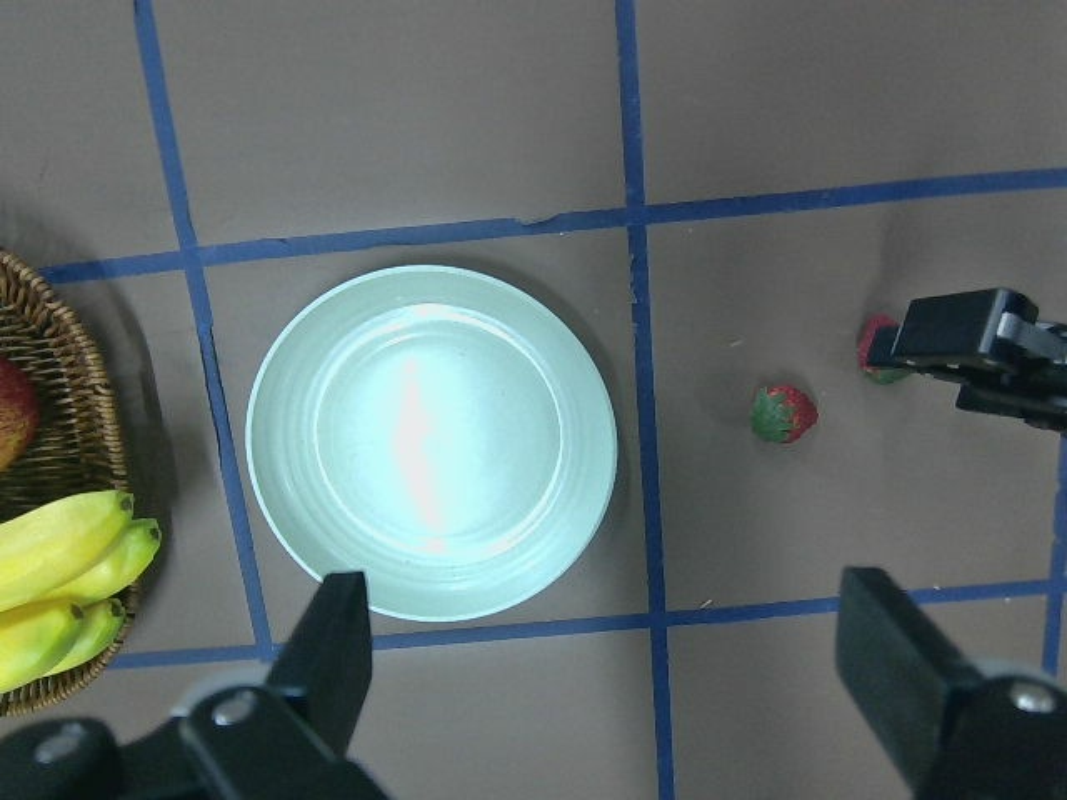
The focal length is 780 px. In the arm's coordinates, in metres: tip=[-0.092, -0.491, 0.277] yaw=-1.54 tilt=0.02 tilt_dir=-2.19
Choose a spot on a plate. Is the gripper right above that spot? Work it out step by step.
Plate: at (430, 445)
Where the gripper would land: (570, 364)
Gap right in the picture: about -0.078 m
Gap up in the picture: about -0.048 m
Picture right, in the arm's axes = (cos(yaw), sin(yaw)) = (cos(-1.54), sin(-1.54)) = (0.031, -1.000)
Picture up, in the arm's axes = (-sin(yaw), cos(yaw)) = (1.000, 0.031)
Move = gap right * picture right + gap up * picture up = -0.078 * (0.031, -1.000) + (-0.048) * (1.000, 0.031) = (-0.050, 0.077) m
Goal = tip + move = (-0.092, -0.491) + (-0.050, 0.077) = (-0.142, -0.414) m
Length of the move = sqrt((-0.050)^2 + 0.077^2) = 0.092 m
Lined up (within 0.02 m)? 0.092 >= 0.02, so no
